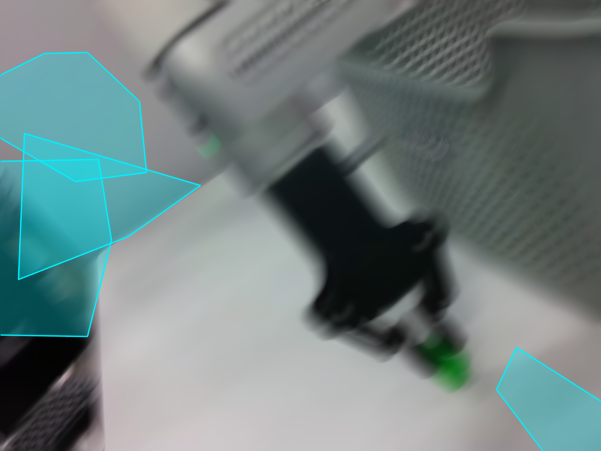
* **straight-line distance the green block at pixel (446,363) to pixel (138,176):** 61.0cm
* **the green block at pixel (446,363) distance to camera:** 32.8cm
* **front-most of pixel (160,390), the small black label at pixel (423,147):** The small black label at pixel (423,147)
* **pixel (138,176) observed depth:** 82.4cm
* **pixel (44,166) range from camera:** 77.6cm
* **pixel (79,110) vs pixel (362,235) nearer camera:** Pixel (362,235)
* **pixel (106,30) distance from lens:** 73.1cm
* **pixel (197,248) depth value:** 64.7cm
